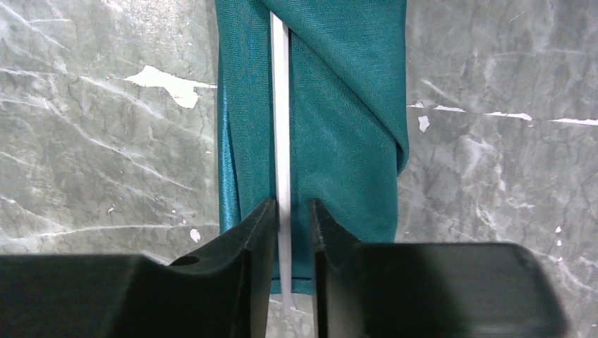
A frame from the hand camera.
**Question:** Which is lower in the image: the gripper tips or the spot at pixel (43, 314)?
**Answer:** The spot at pixel (43, 314).

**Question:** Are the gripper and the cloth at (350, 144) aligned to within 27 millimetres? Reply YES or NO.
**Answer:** NO.

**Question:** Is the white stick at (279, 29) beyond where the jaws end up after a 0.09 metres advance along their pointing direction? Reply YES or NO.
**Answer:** NO.

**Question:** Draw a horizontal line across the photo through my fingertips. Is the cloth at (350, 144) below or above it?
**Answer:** Above.

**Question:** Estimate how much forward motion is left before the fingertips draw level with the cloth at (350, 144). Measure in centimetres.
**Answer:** 1.5 centimetres.

